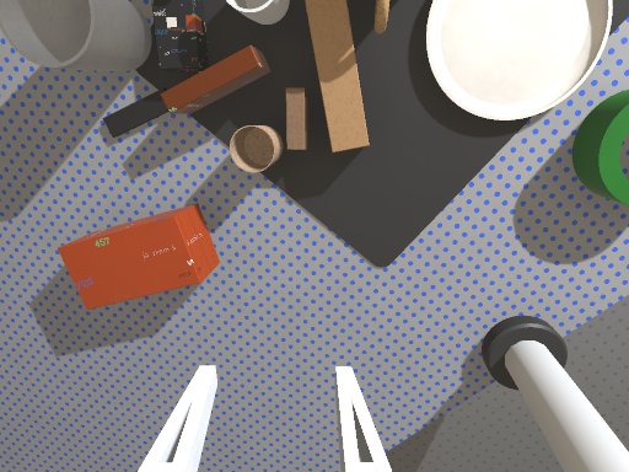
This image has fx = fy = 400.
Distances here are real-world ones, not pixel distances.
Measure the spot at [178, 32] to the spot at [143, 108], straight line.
9 cm.
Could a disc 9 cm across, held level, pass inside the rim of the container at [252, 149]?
No.
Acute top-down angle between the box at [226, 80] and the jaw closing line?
26 degrees.
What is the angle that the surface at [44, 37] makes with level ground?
86 degrees.
